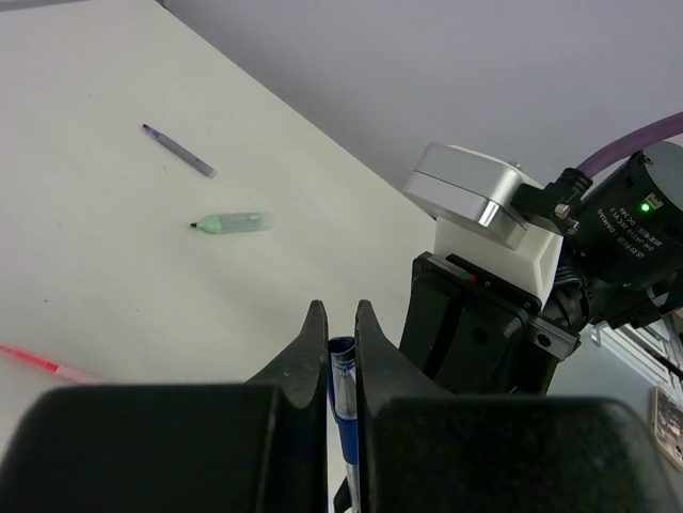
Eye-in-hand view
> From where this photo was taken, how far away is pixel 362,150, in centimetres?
78.2
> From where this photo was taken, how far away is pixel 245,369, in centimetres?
40.7
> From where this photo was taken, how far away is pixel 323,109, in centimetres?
76.2
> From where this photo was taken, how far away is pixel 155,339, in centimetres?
38.0
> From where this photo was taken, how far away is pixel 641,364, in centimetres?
81.3
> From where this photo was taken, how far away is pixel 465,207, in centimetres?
15.2
